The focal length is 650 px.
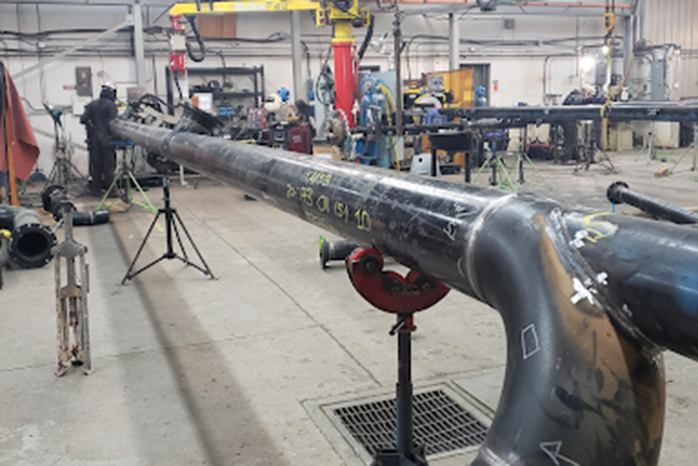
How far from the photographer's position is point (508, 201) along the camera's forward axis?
3.56ft

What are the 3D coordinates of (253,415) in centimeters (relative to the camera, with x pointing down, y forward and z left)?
(81, 291, 43)

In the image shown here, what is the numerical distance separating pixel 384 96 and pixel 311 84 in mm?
4831

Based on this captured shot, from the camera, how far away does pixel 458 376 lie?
3.30 m

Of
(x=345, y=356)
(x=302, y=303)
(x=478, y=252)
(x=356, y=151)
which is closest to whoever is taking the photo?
(x=478, y=252)

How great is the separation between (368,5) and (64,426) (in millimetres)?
13792

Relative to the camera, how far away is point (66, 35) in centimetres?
1287

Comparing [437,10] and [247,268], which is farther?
[437,10]

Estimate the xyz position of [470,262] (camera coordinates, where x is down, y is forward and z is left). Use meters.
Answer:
(0.05, 1.09, -0.20)

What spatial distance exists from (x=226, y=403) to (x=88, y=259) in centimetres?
358

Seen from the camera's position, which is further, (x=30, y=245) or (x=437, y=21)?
(x=437, y=21)

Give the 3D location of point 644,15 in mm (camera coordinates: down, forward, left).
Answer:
(-5697, 17172, -7777)

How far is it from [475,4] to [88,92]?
7.82 meters

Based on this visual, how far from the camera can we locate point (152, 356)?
3668 mm

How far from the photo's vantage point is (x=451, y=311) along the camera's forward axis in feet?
14.2

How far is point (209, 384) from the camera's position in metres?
3.26

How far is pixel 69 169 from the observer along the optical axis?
12.4 m

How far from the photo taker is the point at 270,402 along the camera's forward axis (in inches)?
120

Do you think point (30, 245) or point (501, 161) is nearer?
point (30, 245)

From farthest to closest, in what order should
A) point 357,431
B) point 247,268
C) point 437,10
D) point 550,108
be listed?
point 437,10 > point 550,108 > point 247,268 > point 357,431

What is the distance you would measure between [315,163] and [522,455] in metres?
1.13

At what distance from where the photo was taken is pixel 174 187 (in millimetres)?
11312

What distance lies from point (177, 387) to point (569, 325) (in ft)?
8.88
